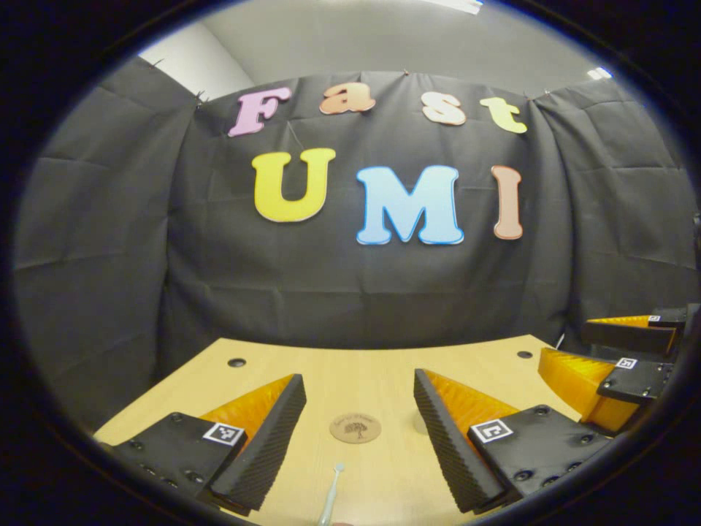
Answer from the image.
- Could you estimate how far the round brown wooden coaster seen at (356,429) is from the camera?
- 326 mm
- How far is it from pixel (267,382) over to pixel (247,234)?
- 638 mm
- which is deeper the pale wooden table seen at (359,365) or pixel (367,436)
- the pale wooden table seen at (359,365)
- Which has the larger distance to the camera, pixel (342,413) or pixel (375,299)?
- pixel (375,299)
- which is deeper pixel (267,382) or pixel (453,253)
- pixel (453,253)
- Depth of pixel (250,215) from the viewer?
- 860 mm
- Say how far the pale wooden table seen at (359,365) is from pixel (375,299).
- 315 mm
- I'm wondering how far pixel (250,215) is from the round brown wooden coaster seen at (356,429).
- 877 mm
